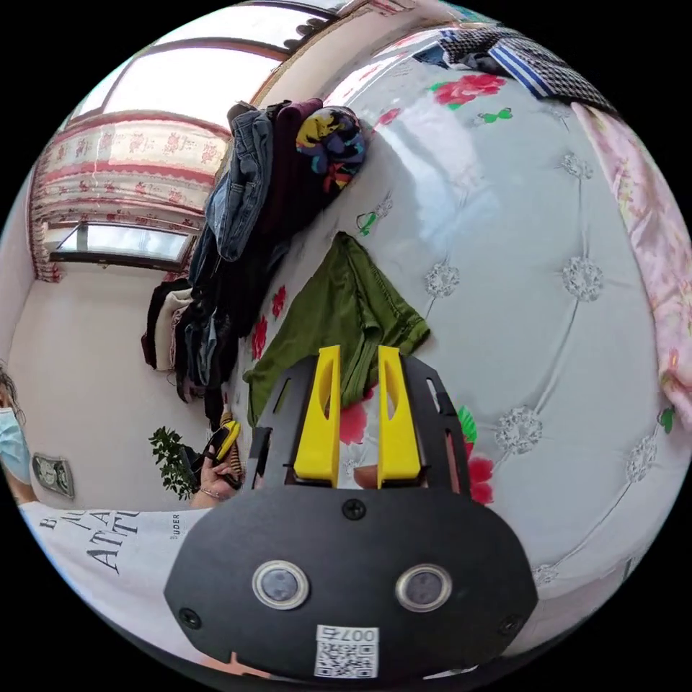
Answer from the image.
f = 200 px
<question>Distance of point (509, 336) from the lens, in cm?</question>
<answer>12.1</answer>
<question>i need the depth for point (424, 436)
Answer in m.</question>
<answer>0.068</answer>
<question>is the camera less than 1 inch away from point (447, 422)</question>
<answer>no</answer>
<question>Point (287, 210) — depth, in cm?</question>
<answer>35.0</answer>
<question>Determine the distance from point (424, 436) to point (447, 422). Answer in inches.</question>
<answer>0.5</answer>
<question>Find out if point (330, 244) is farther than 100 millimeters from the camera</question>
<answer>yes</answer>
